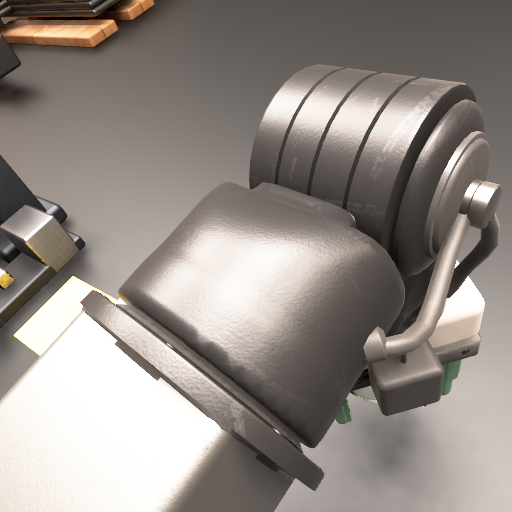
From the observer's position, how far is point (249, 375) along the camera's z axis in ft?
0.348

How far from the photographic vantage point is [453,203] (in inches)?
5.43

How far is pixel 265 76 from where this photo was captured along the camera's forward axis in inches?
31.97

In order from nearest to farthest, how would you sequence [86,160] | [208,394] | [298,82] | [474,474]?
[208,394] → [298,82] → [474,474] → [86,160]

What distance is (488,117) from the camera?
57.6 cm

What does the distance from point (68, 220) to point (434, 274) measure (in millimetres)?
637

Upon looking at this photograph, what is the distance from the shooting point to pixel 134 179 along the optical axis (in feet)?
2.292

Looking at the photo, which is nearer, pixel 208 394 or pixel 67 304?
pixel 208 394

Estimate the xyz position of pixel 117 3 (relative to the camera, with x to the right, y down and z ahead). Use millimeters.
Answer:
(-397, -724, 1252)

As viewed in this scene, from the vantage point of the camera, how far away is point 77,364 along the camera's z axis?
121 millimetres

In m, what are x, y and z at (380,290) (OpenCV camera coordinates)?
(0.036, 0.010, 0.125)

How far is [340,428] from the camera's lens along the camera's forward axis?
14.47 inches

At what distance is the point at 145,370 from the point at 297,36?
919 mm

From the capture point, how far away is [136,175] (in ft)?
2.312

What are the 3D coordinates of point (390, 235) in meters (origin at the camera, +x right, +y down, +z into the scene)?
(0.043, -0.007, 0.139)

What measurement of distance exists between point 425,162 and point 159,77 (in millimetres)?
916

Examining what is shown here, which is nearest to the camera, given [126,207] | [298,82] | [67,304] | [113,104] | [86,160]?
[298,82]

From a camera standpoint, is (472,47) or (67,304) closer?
(67,304)

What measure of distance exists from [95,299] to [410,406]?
0.176 metres

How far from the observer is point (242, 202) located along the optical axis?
0.437ft

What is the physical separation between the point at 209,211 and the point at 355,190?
0.046 meters

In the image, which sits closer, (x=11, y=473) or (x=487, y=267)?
(x=11, y=473)
